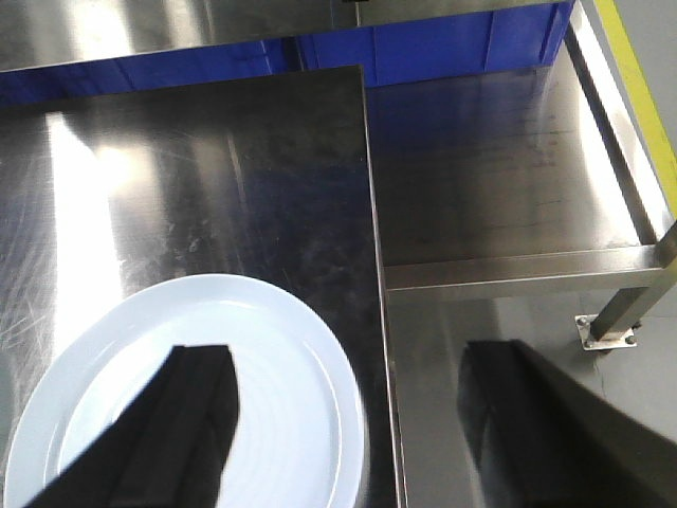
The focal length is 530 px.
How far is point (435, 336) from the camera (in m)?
1.124
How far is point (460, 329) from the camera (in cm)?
112.2
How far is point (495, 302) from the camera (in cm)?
114.4
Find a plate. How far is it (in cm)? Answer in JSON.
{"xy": [297, 452], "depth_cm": 27.7}
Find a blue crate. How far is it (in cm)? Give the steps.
Position in the image: (518, 37)
Endpoints: (305, 66), (564, 31)
Size in pixels = √((564 − 305)² + (66 − 31)²) = 261 px
Actual size ≈ 45.3 cm
Depth = focal length × actual size / size in pixels = 530 × 45.3 / 261 = 92.0 cm
